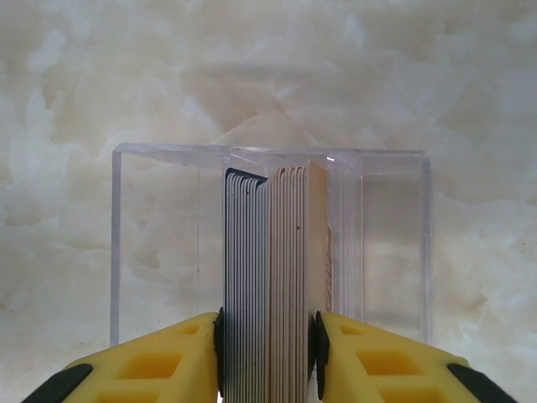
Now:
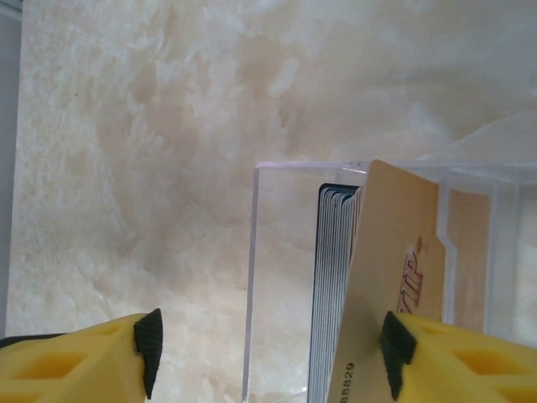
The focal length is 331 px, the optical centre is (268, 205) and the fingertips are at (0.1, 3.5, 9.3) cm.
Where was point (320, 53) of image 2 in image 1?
[90, 31]
